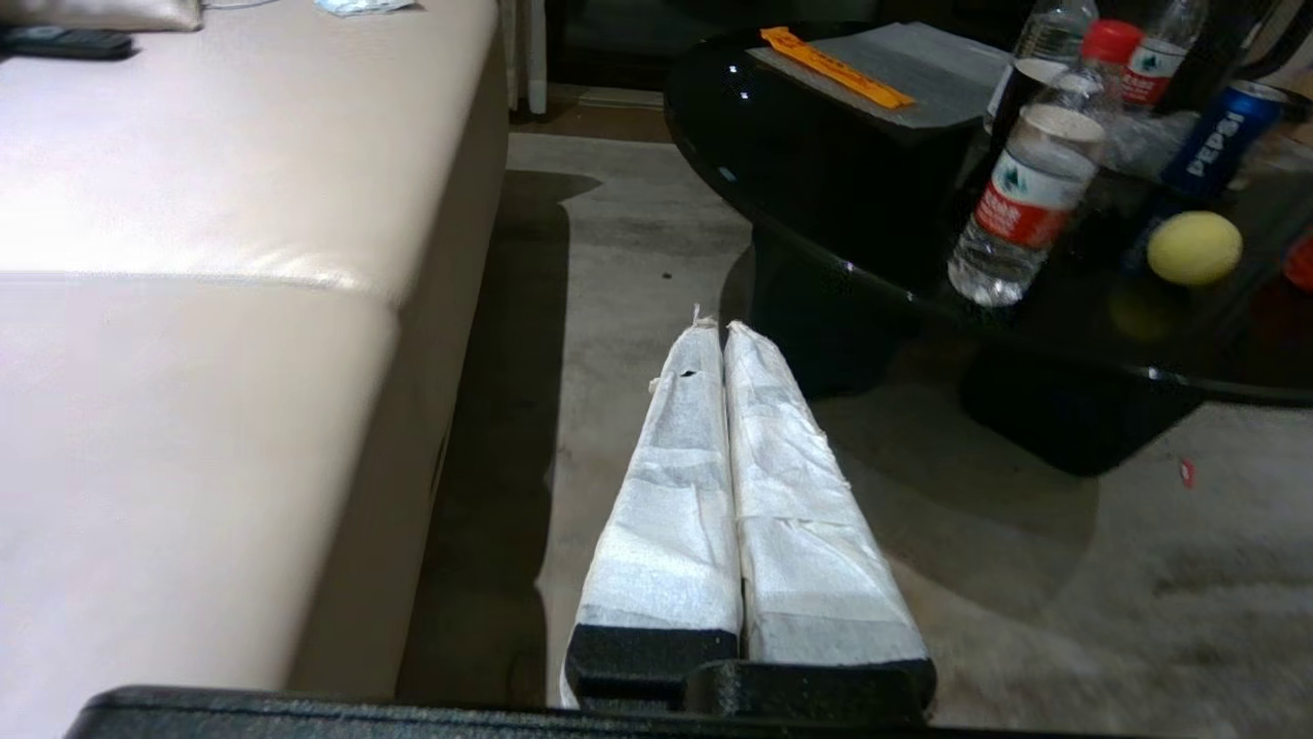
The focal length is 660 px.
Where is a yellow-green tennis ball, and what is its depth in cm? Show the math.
Position in the image: (1196, 242)
Opposite edges: (1195, 211), (1195, 285)
Size in pixels = 285 - 211 = 74 px
Physical size: about 6.6 cm
Distance from the camera = focal length * physical size / size in pixels = 660 * 6.6 / 74 = 58.9 cm
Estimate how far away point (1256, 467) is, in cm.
107.7
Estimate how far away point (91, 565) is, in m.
0.315
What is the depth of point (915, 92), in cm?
92.1
